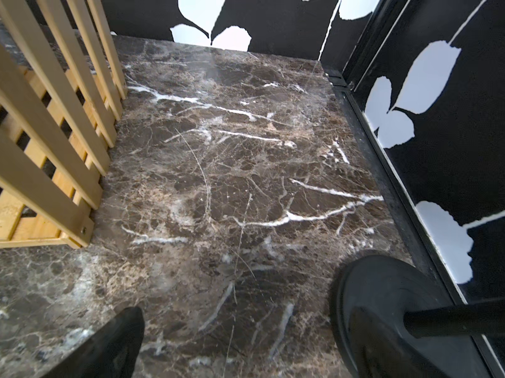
Prompt: up or down in the picture so the gripper points at the black round-footed stand at x=413, y=324
Response: down

Prompt: Estimate how far from the lens the black round-footed stand at x=413, y=324 is. Roughly is fine.
Response: 159 millimeters

Prompt: Where does the black round-footed stand at x=413, y=324 sit laterally compared with the fingertips? Roughly is fine.
Response: right 127 millimeters

